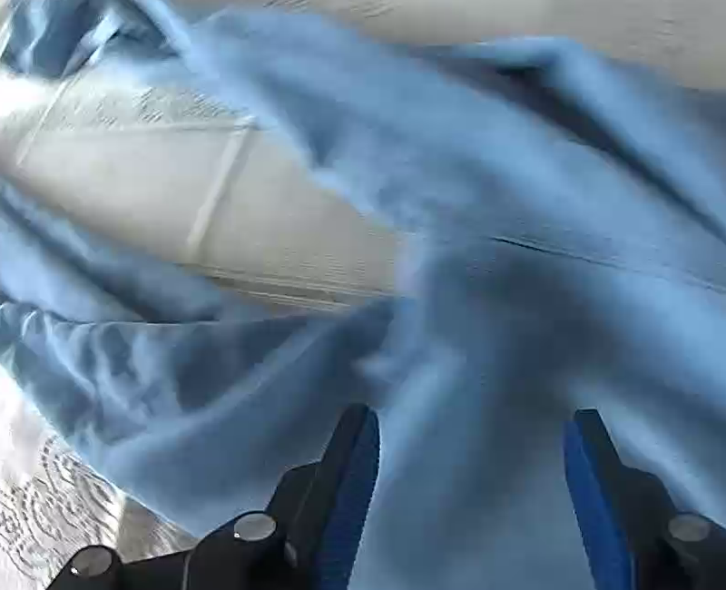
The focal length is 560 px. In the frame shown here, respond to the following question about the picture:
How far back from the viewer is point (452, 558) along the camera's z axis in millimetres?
166

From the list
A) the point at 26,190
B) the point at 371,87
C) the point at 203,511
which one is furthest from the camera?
the point at 26,190

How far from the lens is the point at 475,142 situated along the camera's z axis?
0.221 meters

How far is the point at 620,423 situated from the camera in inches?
6.59

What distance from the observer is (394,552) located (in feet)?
0.557

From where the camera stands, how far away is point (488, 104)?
8.56 inches

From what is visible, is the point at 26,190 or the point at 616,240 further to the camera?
the point at 26,190

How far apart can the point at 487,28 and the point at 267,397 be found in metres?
0.232

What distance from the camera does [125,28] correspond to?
35.6 centimetres

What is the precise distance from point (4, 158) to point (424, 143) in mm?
373

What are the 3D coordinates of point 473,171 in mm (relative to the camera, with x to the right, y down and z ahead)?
(45, -51, 222)

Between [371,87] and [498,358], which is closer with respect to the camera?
[498,358]

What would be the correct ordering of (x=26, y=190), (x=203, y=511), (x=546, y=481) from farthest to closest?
(x=26, y=190)
(x=203, y=511)
(x=546, y=481)

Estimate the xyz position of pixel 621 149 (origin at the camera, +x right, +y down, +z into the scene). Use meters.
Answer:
(0.103, -0.059, 0.201)

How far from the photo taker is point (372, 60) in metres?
0.252

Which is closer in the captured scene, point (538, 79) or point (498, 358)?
point (498, 358)

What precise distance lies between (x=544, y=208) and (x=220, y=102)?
218 millimetres

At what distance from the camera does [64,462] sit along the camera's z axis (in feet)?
0.839

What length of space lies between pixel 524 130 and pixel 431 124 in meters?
0.043

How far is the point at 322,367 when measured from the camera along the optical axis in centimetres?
21.1

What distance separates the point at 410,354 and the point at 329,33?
6.94 inches

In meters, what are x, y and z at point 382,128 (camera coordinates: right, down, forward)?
(0.008, -0.076, 0.247)

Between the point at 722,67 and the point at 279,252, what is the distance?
253mm
